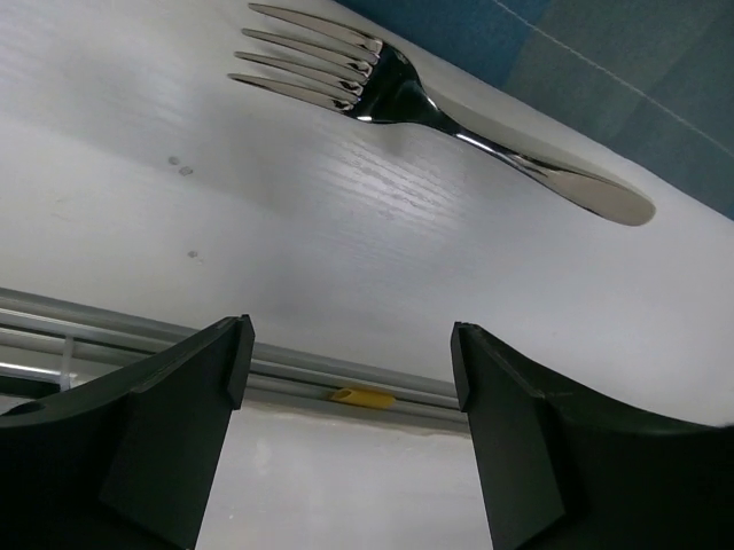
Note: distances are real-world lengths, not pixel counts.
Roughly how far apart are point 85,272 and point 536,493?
18.4 centimetres

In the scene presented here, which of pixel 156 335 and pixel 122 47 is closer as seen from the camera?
pixel 122 47

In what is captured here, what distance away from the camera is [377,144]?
16.5cm

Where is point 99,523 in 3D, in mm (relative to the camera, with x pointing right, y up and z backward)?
(-45, -41, -75)

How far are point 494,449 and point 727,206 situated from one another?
19.0cm

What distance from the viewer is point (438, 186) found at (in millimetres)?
181

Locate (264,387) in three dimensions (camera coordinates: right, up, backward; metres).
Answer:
(-0.060, -0.063, -0.262)

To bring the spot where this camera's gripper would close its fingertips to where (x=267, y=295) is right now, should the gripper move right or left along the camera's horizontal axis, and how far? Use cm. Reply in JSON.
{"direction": "left", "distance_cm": 4.0}

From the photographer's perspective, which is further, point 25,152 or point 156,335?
point 156,335

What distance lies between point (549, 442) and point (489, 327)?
0.588ft

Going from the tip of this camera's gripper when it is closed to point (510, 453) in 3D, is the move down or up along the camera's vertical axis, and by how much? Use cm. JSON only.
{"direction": "down", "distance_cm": 2.0}

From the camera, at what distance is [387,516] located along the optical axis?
40.9cm

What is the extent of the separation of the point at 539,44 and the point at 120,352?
22.9 cm

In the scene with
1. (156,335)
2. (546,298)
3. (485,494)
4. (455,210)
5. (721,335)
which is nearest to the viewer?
(485,494)

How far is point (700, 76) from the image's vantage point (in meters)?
0.163

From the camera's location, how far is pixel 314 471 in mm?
322

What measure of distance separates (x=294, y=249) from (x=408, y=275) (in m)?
0.056

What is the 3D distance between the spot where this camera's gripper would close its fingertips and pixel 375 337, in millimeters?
94

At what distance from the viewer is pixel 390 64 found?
145 mm

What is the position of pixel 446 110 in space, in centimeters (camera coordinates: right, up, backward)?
(2.8, 6.0, -15.9)

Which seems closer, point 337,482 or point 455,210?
point 455,210

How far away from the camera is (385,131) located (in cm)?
16.2

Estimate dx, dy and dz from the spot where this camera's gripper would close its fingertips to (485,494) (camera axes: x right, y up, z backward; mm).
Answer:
(37, -39, 34)

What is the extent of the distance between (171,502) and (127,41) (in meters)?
0.126

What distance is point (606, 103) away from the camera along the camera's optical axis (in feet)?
0.544

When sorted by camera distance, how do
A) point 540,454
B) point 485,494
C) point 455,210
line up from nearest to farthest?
1. point 540,454
2. point 485,494
3. point 455,210

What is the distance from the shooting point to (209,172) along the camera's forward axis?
0.162m
